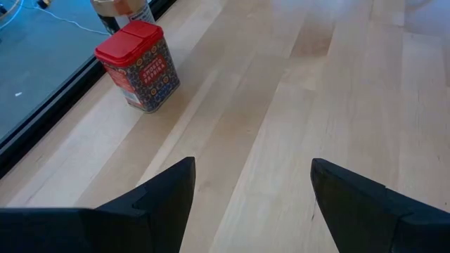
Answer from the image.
1. What is the remaining forward travel for the fingers to reach the red spice tin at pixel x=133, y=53?
About 138 mm, forward only.
2. In the gripper's frame of reference, is the red spice tin up or down from the jaws' axis, and how much?
Just 49 mm up.
3. How far must I translate sideways so my jaws align with the red spice tin?
Close to 102 mm left.
